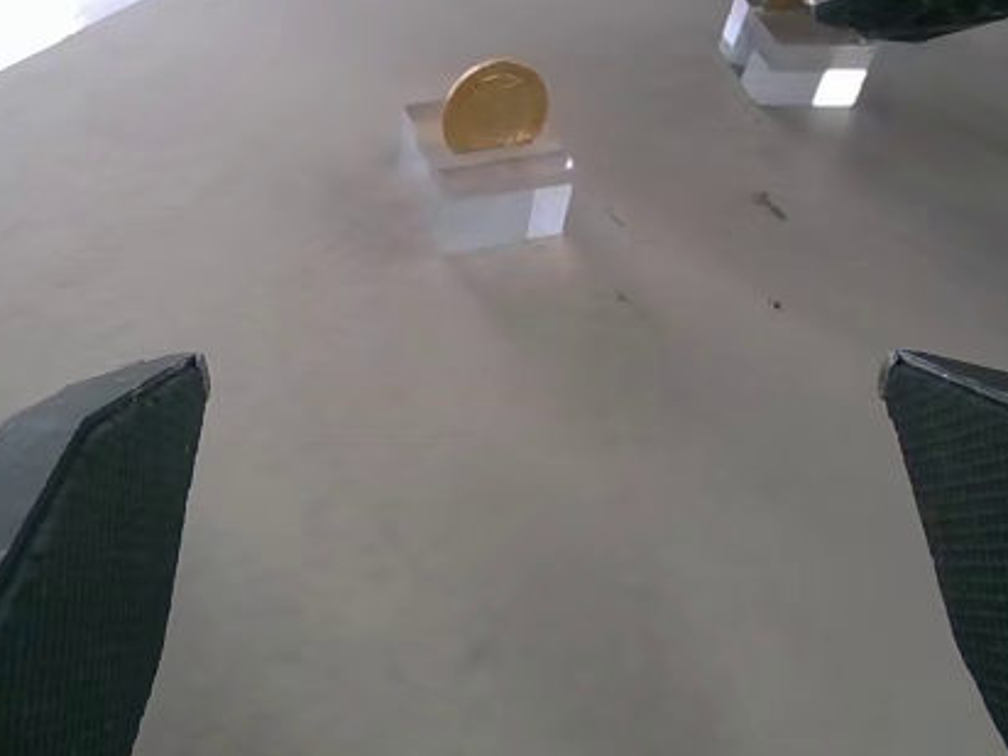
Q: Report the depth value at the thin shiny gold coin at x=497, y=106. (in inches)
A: 8.4 in
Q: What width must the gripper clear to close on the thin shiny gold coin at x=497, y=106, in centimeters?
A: 2.3 cm
